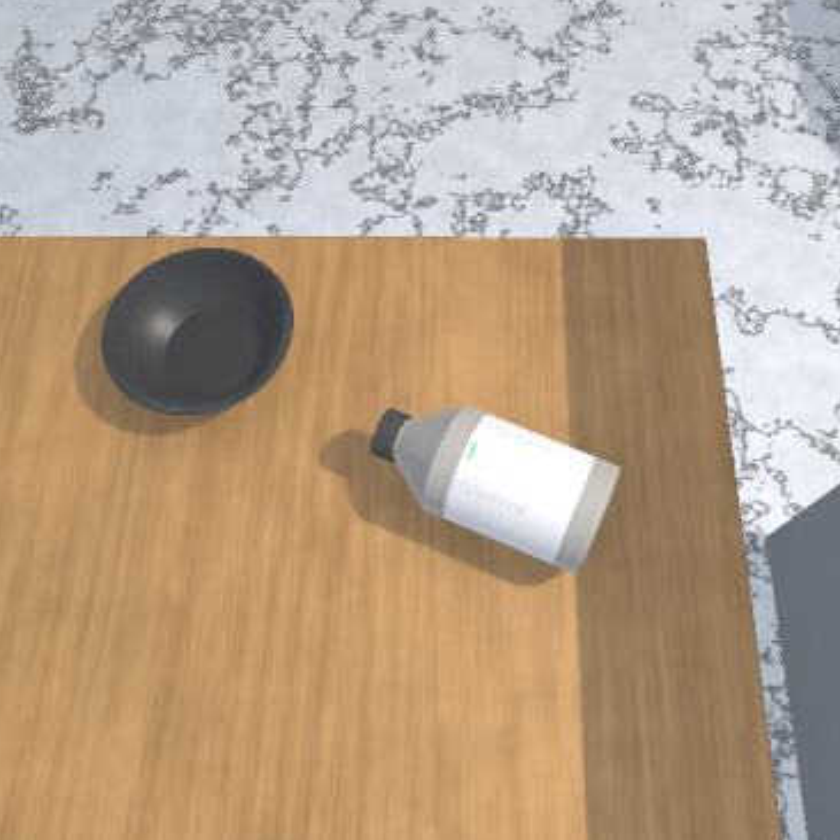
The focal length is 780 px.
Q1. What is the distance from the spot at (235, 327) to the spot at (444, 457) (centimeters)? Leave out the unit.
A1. 19.4

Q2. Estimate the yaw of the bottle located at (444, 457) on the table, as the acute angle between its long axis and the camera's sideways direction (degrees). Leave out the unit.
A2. 25

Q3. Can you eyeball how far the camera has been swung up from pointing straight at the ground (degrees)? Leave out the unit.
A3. 23

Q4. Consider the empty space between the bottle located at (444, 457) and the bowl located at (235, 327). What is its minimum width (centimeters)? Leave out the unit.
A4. 7.6

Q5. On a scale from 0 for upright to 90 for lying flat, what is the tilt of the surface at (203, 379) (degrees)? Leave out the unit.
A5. 89

